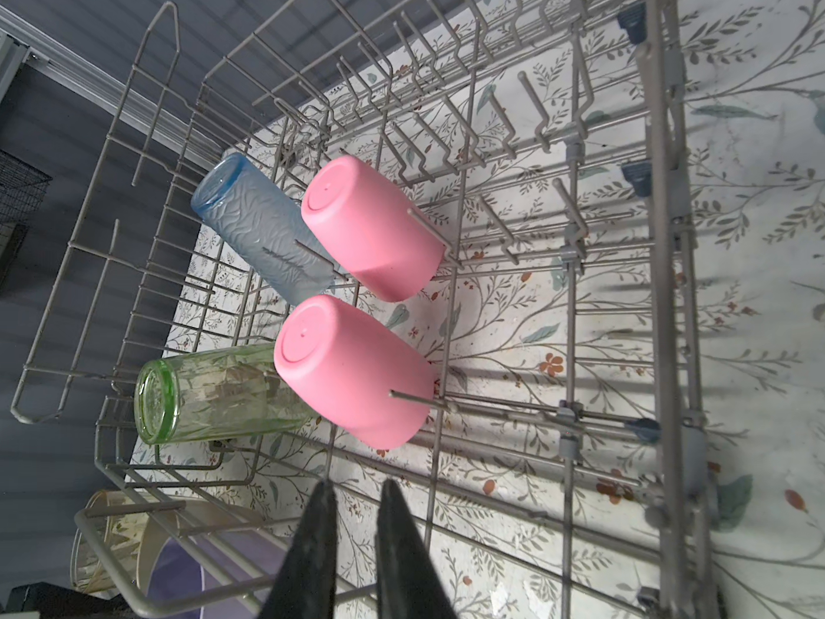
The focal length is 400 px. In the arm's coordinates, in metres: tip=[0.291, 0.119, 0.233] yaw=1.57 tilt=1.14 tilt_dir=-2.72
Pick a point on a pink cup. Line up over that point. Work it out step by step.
Pink cup: at (343, 360)
Spot straight below the gripper: (594, 506)
Error right in the image ≈ -0.090 m
Error up in the image ≈ 0.074 m
Image right, in the arm's axes = (cos(yaw), sin(yaw)) = (cos(1.57), sin(1.57)) = (0.001, 1.000)
Image up, in the arm's axes = (-sin(yaw), cos(yaw)) = (-1.000, 0.001)
Move = error right · image right + error up · image up = -0.090 · (0.001, 1.000) + 0.074 · (-1.000, 0.001) = (-0.074, -0.090) m
Target = tip + move = (0.291, 0.119) + (-0.074, -0.090) = (0.217, 0.029) m
Distance to move = √((-0.074)² + (-0.090)²) = 0.117 m
Already lined up (within 0.02 m)? 0.117 ≥ 0.02, so no
